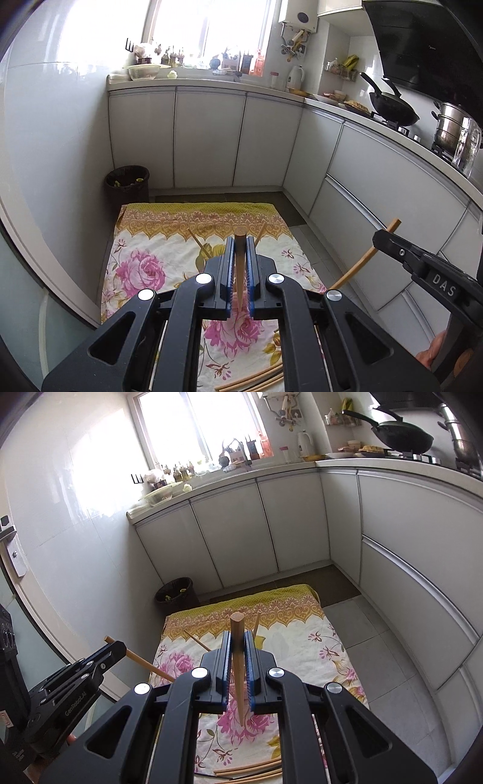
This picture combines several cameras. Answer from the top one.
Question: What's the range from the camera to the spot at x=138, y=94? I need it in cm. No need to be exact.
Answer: 77

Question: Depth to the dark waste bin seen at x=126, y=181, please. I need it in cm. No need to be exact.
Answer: 94

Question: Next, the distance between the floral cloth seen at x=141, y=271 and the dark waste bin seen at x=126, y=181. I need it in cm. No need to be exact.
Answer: 71

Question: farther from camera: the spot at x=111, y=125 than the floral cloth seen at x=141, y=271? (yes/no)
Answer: yes

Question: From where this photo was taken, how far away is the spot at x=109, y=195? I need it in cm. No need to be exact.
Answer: 79

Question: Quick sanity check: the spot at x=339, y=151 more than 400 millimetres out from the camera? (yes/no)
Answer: yes

